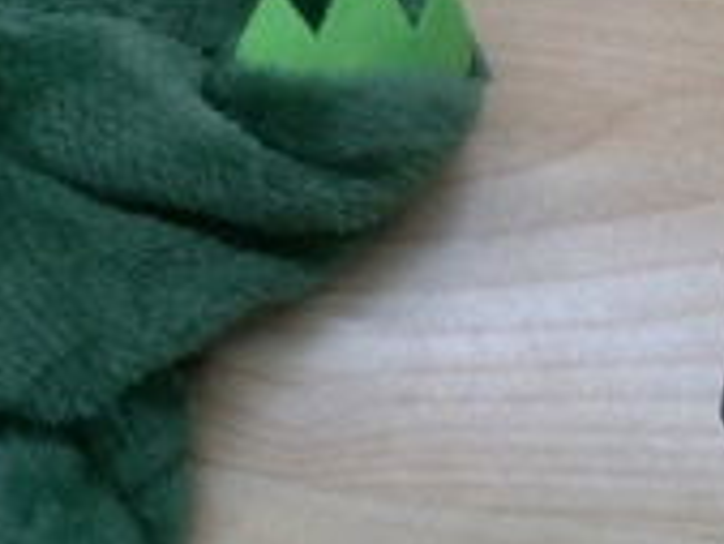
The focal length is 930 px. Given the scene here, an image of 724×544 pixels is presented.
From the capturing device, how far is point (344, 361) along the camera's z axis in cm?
18.5

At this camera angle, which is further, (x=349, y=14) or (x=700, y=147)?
(x=700, y=147)

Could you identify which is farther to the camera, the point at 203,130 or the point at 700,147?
the point at 700,147

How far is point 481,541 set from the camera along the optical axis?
6.87 inches

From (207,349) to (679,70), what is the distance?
0.372 ft

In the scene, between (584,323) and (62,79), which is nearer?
(62,79)

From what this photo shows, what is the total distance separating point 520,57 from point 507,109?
0.013 m

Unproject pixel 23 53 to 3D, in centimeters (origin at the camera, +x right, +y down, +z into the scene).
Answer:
(-5.8, -3.8, 15.3)

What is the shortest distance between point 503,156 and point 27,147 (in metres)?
0.096

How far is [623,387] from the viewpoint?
0.596ft

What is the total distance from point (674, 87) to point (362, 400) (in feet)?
0.301

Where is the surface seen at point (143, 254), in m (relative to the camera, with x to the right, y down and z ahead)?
(-0.038, -0.003, 0.156)

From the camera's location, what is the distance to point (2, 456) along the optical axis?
157 millimetres

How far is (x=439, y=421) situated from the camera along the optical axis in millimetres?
181

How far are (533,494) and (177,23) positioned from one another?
0.108 m

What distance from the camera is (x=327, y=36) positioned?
15.8 centimetres

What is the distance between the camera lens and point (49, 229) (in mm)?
153

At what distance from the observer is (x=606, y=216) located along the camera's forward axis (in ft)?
0.629

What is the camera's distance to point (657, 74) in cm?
20.0

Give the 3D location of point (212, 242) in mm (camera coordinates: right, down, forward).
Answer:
(-26, -5, 161)

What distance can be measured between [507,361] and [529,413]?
0.010 meters
